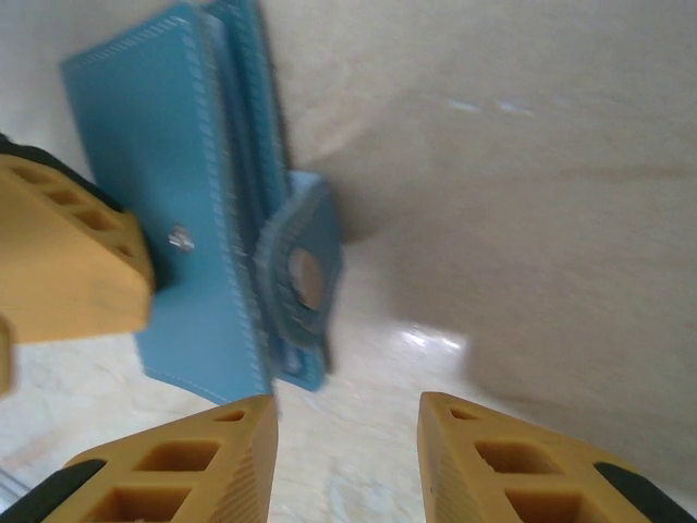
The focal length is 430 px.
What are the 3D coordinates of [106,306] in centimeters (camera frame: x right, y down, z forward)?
(-6.5, 1.3, 11.5)

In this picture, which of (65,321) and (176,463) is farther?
(65,321)

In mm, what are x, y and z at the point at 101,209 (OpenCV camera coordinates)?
(-72, -14, 125)

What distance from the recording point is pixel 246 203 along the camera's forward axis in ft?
0.358

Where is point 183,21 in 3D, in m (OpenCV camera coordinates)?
(-0.036, -0.053, 0.094)

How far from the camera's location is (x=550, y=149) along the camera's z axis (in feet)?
0.245

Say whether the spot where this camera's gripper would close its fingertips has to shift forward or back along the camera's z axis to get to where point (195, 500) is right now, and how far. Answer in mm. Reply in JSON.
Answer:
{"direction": "back", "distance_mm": 38}

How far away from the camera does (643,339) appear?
76mm

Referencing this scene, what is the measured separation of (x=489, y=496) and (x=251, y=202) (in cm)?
8.3

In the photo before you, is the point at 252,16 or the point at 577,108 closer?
the point at 577,108

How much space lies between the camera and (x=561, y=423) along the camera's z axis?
9.0 cm

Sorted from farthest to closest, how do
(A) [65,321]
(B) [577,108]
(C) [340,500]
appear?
(C) [340,500] → (A) [65,321] → (B) [577,108]

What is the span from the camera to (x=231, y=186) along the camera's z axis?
10.4 cm

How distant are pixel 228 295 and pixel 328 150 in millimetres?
45

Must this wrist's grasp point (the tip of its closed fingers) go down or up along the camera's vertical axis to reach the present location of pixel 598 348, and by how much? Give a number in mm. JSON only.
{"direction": "up", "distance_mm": 17}

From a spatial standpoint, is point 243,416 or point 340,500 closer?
point 243,416

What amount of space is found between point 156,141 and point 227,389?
0.073 m

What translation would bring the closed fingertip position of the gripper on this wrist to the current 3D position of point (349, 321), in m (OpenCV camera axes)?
(0.000, -0.017, 0.021)

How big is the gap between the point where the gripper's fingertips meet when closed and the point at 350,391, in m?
0.030

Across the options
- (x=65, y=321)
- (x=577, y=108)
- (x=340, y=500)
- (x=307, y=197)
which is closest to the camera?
(x=577, y=108)

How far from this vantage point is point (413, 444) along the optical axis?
11.6 cm

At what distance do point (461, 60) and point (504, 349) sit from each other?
0.059 metres

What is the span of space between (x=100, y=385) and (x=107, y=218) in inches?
5.98

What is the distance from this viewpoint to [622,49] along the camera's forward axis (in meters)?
0.065

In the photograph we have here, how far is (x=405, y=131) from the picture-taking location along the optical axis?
89 millimetres

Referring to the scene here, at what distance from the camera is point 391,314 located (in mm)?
106

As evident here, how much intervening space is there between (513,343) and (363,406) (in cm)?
5.0
